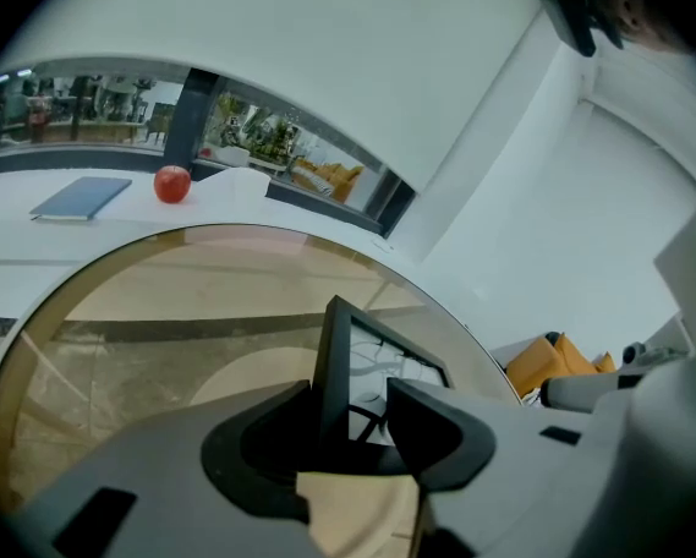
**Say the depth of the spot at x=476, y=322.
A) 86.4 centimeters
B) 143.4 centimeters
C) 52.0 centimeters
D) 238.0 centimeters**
B

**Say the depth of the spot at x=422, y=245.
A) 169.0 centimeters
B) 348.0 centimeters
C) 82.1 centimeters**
C

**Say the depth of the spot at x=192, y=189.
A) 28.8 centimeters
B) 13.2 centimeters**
A

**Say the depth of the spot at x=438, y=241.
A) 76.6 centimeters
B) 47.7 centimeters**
A

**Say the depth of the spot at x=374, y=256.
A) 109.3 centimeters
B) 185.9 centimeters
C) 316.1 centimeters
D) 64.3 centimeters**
D

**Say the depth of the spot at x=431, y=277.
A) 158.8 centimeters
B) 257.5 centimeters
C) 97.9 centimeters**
C

